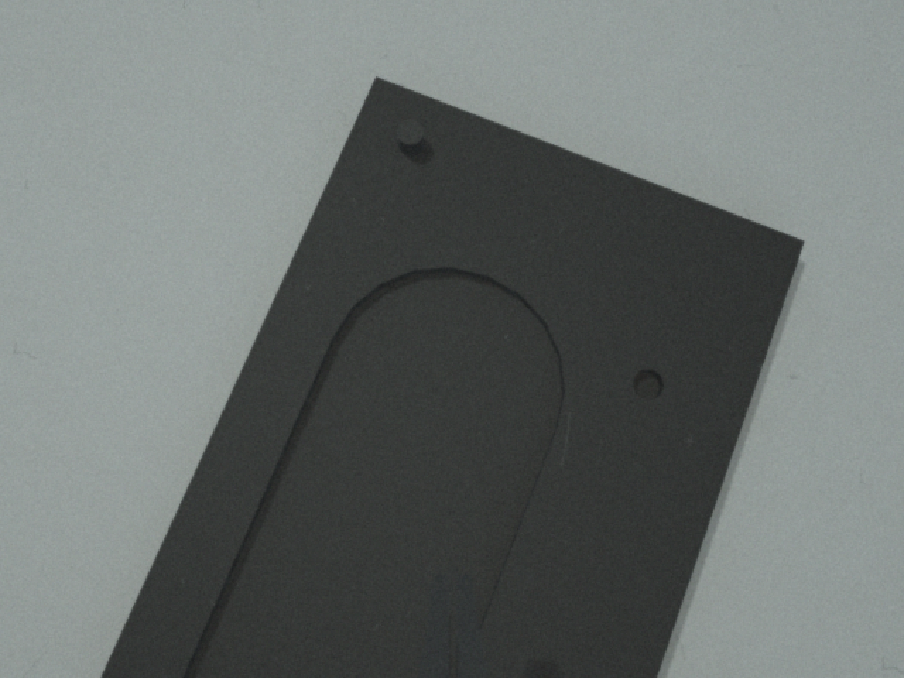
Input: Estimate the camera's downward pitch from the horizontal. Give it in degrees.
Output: About 79 degrees
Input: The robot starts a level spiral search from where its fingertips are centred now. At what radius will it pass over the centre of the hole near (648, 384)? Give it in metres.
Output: About 0.06 m
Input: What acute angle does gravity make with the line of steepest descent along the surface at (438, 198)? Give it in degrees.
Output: About 90 degrees
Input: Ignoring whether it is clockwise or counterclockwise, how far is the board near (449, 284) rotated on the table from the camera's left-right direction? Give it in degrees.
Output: About 68 degrees
